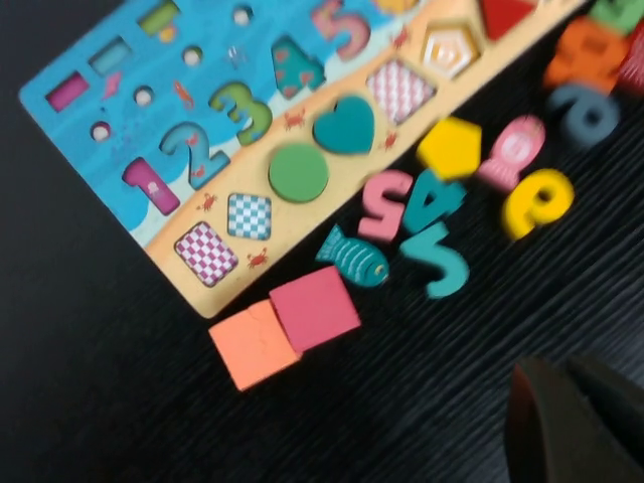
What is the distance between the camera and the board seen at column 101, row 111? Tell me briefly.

Close to 376 millimetres.

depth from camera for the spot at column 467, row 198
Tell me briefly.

Somewhere near 348 millimetres.

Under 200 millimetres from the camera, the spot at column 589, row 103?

No

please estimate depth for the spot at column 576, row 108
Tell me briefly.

343 millimetres from the camera.

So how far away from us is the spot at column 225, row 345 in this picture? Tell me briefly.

322 millimetres from the camera.

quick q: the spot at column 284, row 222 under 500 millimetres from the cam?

Yes

